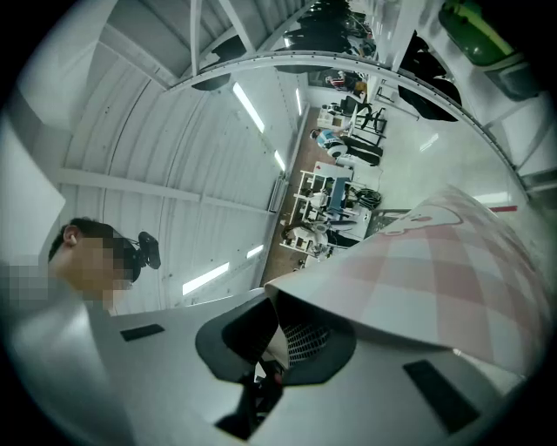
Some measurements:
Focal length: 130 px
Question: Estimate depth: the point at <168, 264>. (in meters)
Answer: About 1.507 meters.

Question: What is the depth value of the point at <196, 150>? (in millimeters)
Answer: About 1523 millimeters.

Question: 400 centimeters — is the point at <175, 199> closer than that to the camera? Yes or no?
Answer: Yes.

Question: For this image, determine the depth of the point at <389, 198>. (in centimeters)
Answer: About 160.9 centimeters.

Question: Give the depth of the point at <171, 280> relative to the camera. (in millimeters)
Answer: About 1561 millimeters.

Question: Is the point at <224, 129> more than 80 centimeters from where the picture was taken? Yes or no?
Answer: Yes.

